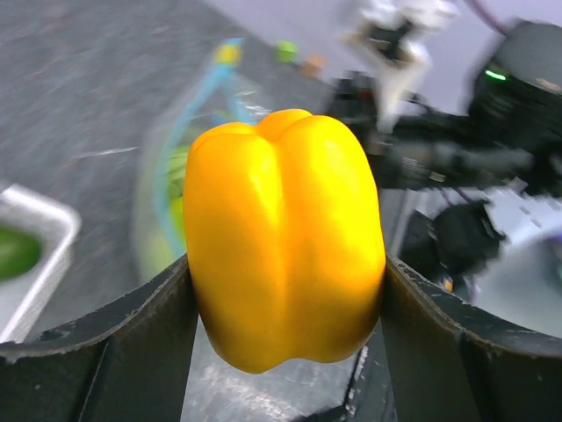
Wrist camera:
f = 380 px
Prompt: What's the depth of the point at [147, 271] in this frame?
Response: Depth: 41.7 centimeters.

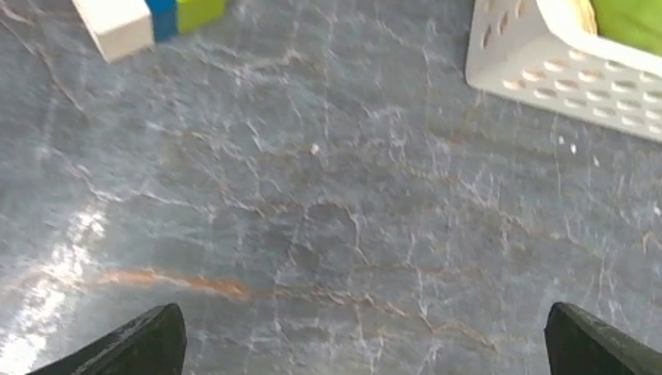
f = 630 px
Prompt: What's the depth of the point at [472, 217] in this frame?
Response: Depth: 27.0 centimeters.

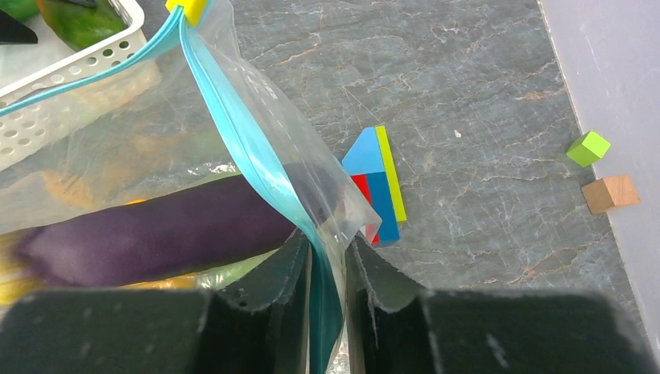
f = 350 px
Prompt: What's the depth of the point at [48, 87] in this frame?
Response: Depth: 27.7 centimeters.

